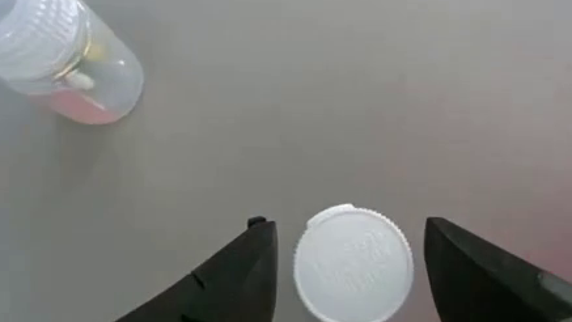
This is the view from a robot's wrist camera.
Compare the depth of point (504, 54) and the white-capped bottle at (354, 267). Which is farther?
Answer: Point (504, 54).
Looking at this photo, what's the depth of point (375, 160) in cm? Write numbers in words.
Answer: Sixteen centimetres.
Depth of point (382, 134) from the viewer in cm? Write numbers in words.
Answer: Seventeen centimetres.
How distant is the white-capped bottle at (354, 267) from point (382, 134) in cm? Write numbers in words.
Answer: Eight centimetres.
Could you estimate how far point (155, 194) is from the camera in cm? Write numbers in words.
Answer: Seventeen centimetres.
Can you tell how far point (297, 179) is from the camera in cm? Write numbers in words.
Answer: Sixteen centimetres.
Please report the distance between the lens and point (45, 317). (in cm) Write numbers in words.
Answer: Sixteen centimetres.
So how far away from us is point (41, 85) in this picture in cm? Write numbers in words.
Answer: Thirteen centimetres.
